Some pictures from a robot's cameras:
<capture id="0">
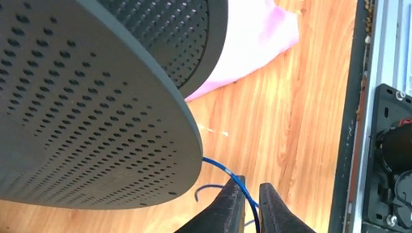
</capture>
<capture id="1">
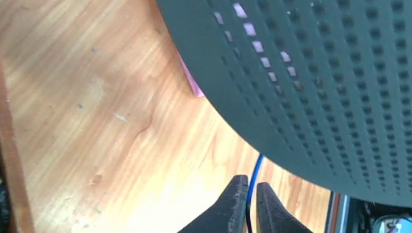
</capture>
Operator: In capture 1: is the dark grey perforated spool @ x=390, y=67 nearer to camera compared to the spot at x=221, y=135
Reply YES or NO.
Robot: YES
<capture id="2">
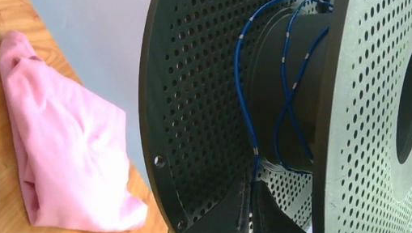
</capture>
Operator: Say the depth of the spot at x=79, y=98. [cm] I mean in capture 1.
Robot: 25.7 centimetres
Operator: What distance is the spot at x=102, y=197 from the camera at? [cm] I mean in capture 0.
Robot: 17.3 centimetres
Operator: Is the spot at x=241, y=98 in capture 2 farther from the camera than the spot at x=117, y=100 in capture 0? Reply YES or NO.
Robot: YES
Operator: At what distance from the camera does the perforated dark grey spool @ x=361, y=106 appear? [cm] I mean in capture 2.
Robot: 9.6 centimetres
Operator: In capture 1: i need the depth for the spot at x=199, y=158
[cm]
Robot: 30.8 centimetres
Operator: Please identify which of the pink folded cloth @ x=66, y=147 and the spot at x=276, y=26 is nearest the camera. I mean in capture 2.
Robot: The spot at x=276, y=26
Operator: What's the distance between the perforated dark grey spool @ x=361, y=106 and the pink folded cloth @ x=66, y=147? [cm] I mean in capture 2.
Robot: 38.5 centimetres
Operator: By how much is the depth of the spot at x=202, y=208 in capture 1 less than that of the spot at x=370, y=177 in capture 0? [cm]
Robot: 11.8 centimetres
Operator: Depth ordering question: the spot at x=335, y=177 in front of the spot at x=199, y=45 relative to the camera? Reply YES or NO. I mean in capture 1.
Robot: NO
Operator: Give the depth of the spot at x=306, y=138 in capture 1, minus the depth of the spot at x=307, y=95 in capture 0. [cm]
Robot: -34.1 centimetres
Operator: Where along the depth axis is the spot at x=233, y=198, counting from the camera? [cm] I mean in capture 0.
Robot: 11.4 centimetres
